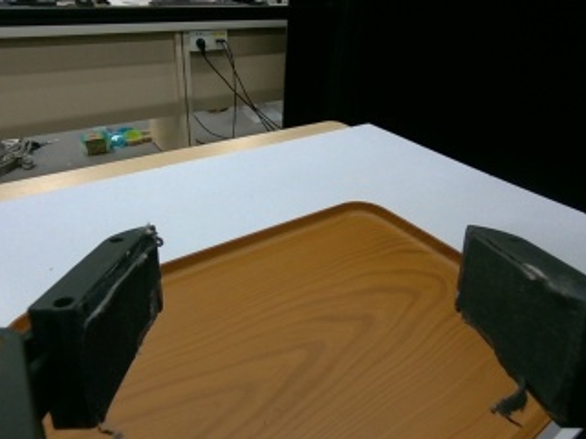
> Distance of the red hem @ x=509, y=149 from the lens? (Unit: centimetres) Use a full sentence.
I can't see the red hem here.
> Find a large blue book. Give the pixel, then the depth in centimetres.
This image doesn't seem to have a large blue book in it.
